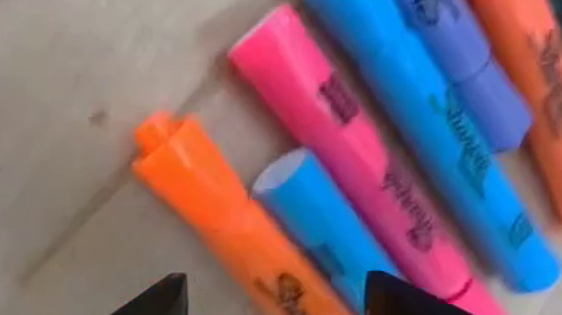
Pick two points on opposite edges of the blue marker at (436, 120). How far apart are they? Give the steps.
Physical size ≈ 1.6 cm
Endpoints: (406, 141), (459, 105)
Size in the image = √((459 − 406)² + (141 − 105)²) = 64 px
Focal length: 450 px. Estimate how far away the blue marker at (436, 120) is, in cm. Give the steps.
Depth = focal length × physical size / size in the image = 450 × 1.6 / 64 = 11.2 cm
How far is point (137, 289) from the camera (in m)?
0.109
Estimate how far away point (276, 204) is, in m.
0.108
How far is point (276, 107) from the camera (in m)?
0.110
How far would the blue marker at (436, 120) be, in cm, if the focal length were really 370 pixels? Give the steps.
Depth = focal length × physical size / size in the image = 370 × 1.6 / 64 = 9.2 cm
